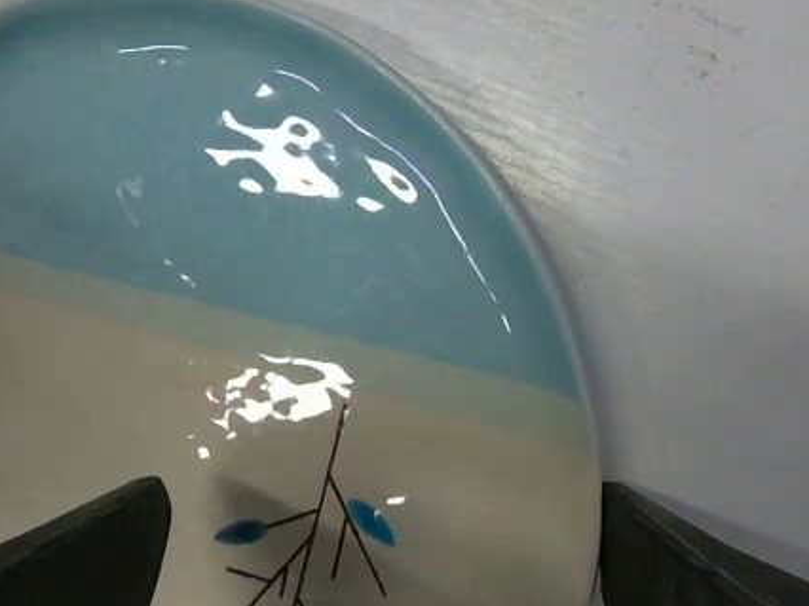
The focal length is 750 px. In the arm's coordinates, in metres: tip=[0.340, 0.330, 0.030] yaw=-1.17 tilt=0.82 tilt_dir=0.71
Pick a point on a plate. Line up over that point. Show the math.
Plate: at (150, 230)
Going straight down, the gripper lands at: (387, 492)
Offset right in the picture ≈ -0.051 m
Offset up in the picture ≈ 0.055 m
Picture right, in the arm's axes = (cos(yaw), sin(yaw)) = (cos(-1.17), sin(-1.17)) = (0.390, -0.921)
Picture up, in the arm's axes = (-sin(yaw), cos(yaw)) = (0.921, 0.390)
Move = offset right · picture right + offset up · picture up = -0.051 · (0.390, -0.921) + 0.055 · (0.921, 0.390) = (0.031, 0.068) m
New position = tip + move = (0.340, 0.330) + (0.031, 0.068) = (0.371, 0.398) m
Distance to move = √(0.031² + 0.068²) = 0.075 m
Lined up before the move (within 0.02 m)? 0.075 ≥ 0.02, so no
